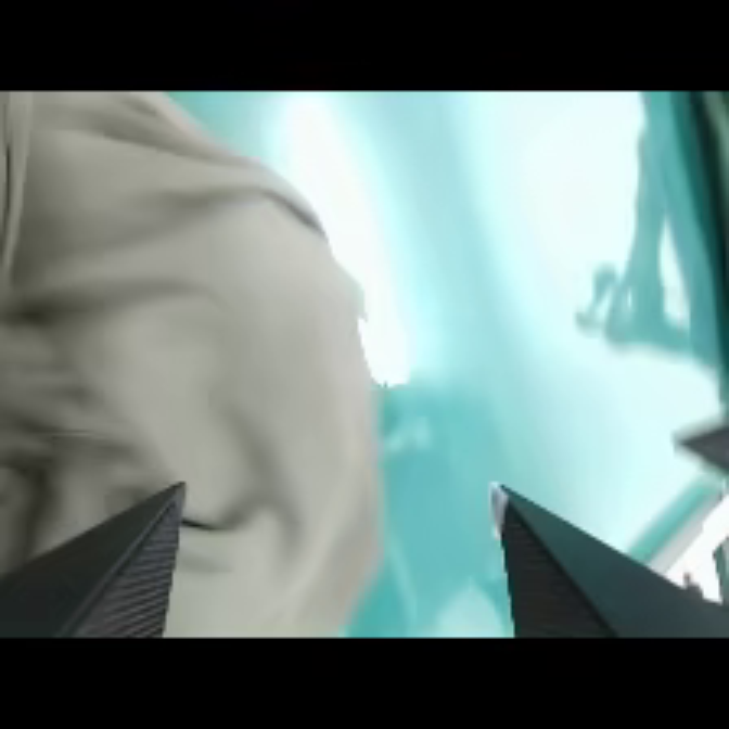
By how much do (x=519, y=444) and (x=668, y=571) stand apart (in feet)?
0.674

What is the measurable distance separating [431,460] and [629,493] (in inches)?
8.48

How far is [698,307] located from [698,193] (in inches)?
3.62

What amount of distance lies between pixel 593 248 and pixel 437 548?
0.776 feet

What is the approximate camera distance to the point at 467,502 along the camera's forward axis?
47.9cm

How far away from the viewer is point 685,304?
0.627 m

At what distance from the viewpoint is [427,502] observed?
0.459 metres

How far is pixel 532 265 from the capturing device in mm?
499

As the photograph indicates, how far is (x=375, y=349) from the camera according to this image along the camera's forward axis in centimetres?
42.4

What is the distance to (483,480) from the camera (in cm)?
48.6

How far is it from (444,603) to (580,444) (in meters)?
0.158

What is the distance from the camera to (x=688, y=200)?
62.2 cm

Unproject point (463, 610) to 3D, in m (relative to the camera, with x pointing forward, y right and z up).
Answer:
(0.483, 0.077, -0.144)

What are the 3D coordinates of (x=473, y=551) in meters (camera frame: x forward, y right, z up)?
(0.486, 0.083, -0.109)

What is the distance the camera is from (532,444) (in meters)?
0.514

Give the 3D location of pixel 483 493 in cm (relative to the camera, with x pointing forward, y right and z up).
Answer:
(48.6, 8.9, -7.2)

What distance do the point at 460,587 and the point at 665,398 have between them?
25.2 cm

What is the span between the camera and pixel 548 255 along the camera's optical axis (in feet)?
1.670
